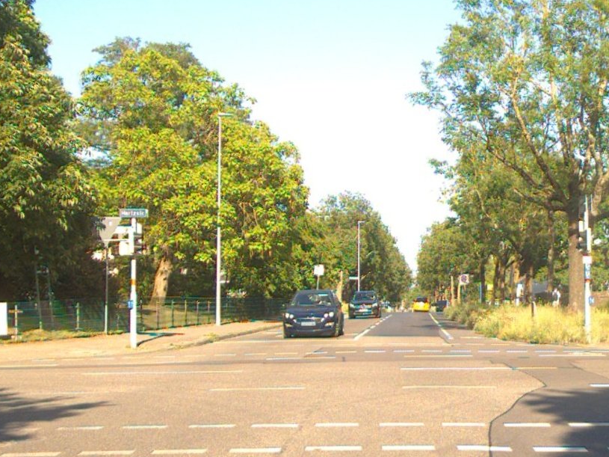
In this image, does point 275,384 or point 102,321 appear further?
point 102,321

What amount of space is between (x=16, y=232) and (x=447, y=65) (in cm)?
1431

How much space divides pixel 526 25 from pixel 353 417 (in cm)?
2393

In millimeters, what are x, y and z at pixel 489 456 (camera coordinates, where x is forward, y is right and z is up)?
(10483, 1628, -1918)

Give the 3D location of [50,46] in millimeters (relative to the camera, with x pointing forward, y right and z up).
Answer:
(43935, -8778, 6026)

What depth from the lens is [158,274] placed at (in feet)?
225

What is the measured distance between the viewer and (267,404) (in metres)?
15.8

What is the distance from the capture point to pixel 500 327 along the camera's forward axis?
1503 inches

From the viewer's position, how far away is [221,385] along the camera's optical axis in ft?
63.2

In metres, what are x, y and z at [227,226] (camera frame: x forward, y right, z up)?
(53.28, -3.29, 0.08)

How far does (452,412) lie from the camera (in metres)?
14.5

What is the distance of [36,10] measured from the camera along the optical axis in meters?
36.9

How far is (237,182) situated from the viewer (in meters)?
56.2

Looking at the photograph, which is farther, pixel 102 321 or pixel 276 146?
pixel 276 146

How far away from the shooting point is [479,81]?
38809 mm

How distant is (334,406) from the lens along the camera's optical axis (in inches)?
597

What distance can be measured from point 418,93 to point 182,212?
602 inches

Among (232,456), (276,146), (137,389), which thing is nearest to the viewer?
(232,456)

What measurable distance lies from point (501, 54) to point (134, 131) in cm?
2143

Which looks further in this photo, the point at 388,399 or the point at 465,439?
the point at 388,399

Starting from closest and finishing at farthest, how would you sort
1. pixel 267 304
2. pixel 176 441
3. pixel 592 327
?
pixel 176 441
pixel 592 327
pixel 267 304

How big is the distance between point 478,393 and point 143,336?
21332 millimetres

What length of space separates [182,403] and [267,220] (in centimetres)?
4169
